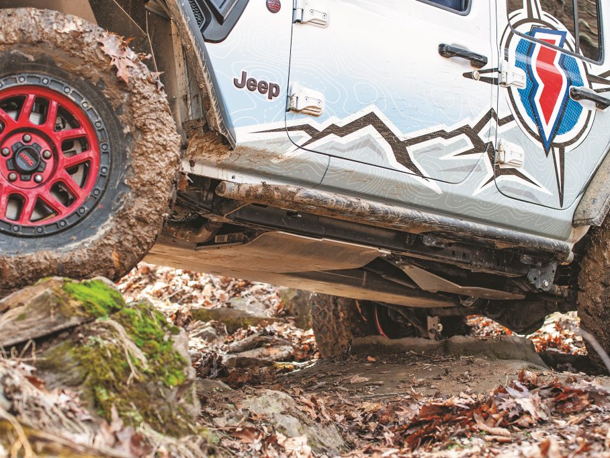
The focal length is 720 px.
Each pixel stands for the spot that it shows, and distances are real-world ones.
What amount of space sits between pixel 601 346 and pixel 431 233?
1415mm

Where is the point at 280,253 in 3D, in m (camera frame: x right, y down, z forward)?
(-0.13, 0.12, 3.71)

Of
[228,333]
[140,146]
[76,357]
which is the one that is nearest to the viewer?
[76,357]

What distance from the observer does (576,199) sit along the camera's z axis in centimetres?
411

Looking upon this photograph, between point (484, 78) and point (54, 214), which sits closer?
point (54, 214)

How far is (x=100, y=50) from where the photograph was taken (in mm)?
2589

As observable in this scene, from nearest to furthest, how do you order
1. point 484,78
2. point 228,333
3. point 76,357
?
1. point 76,357
2. point 484,78
3. point 228,333

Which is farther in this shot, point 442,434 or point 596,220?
point 596,220

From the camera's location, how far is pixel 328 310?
5.78 m

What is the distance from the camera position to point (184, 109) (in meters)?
2.99

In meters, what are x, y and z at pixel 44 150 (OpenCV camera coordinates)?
(-0.90, -0.27, 2.51)

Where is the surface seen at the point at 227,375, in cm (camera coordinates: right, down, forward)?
(-51, 96, 477)

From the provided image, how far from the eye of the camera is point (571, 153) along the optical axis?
404 cm

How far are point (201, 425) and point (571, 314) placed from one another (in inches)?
252

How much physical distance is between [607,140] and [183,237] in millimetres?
2515

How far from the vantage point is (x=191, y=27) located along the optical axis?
2.75m

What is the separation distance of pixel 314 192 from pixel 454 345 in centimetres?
234

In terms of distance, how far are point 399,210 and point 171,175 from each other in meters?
1.15

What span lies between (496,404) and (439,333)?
249 cm

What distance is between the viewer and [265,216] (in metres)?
3.30

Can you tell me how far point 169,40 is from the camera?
3016 millimetres

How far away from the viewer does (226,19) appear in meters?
2.93
